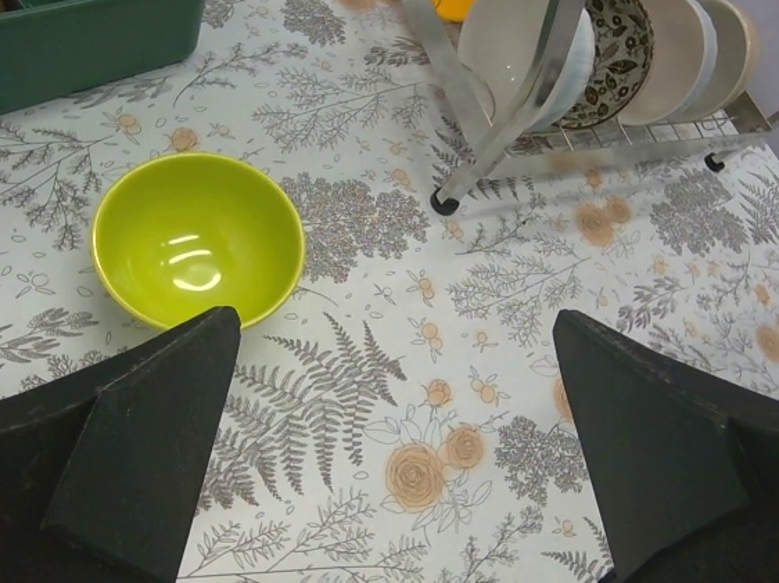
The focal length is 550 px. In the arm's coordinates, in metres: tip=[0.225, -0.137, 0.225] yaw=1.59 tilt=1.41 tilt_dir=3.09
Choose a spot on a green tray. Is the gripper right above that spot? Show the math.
Green tray: at (76, 29)
Spot straight below the gripper: (259, 446)
Error right in the picture ≈ -0.146 m
Error up in the picture ≈ 0.211 m
Picture right, in the arm's axes = (cos(yaw), sin(yaw)) = (cos(1.59), sin(1.59)) = (-0.019, 1.000)
Picture up, in the arm's axes = (-sin(yaw), cos(yaw)) = (-1.000, -0.019)
Move = error right × picture right + error up × picture up = -0.146 × (-0.019, 1.000) + 0.211 × (-1.000, -0.019) = (-0.208, -0.150) m
Goal = tip + move = (0.225, -0.137) + (-0.208, -0.150) = (0.017, -0.287) m
Length of the move = √((-0.208)² + (-0.150)²) = 0.256 m
Lined up (within 0.02 m)? 0.256 ≥ 0.02, so no
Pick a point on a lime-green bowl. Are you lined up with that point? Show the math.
Lime-green bowl: at (197, 233)
Spot straight below the gripper: (259, 446)
Error right in the picture ≈ -0.058 m
Error up in the picture ≈ 0.119 m
Picture right, in the arm's axes = (cos(yaw), sin(yaw)) = (cos(1.59), sin(1.59)) = (-0.019, 1.000)
Picture up, in the arm's axes = (-sin(yaw), cos(yaw)) = (-1.000, -0.019)
Move = error right × picture right + error up × picture up = -0.058 × (-0.019, 1.000) + 0.119 × (-1.000, -0.019) = (-0.118, -0.060) m
Goal = tip + move = (0.225, -0.137) + (-0.118, -0.060) = (0.107, -0.197) m
Length of the move = √((-0.118)² + (-0.060)²) = 0.132 m
Lined up (within 0.02 m)? 0.132 ≥ 0.02, so no
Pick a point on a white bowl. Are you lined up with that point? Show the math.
White bowl: at (684, 60)
Spot straight below the gripper: (259, 446)
Error right in the picture ≈ 0.284 m
Error up in the picture ≈ 0.305 m
Picture right, in the arm's axes = (cos(yaw), sin(yaw)) = (cos(1.59), sin(1.59)) = (-0.019, 1.000)
Picture up, in the arm's axes = (-sin(yaw), cos(yaw)) = (-1.000, -0.019)
Move = error right × picture right + error up × picture up = 0.284 × (-0.019, 1.000) + 0.305 × (-1.000, -0.019) = (-0.310, 0.278) m
Goal = tip + move = (0.225, -0.137) + (-0.310, 0.278) = (-0.085, 0.141) m
Length of the move = √((-0.310)² + 0.278²) = 0.416 m
Lined up (within 0.02 m)? 0.416 ≥ 0.02, so no
